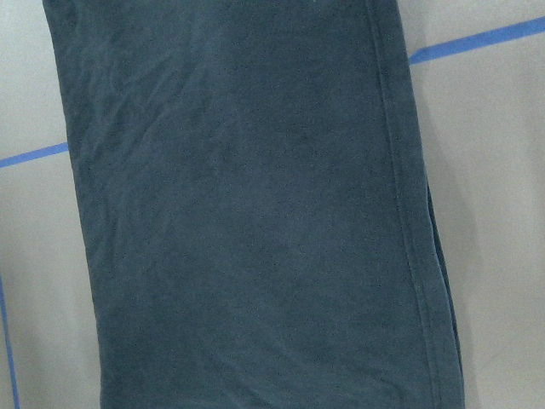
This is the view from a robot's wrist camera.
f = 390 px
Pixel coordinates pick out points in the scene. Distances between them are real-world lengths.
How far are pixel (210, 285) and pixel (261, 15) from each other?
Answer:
0.25 m
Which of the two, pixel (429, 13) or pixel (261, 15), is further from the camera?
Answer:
pixel (261, 15)
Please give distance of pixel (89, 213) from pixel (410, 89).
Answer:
0.35 m
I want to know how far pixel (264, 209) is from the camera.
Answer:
0.35 m
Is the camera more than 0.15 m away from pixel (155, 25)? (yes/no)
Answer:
yes
